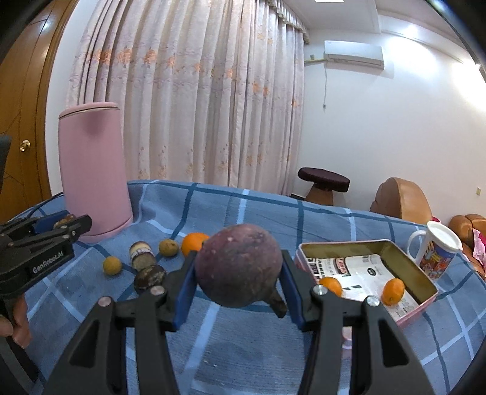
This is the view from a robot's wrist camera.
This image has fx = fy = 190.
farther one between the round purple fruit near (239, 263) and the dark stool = dark stool
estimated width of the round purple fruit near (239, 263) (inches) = 1.8
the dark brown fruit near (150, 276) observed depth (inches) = 7.0
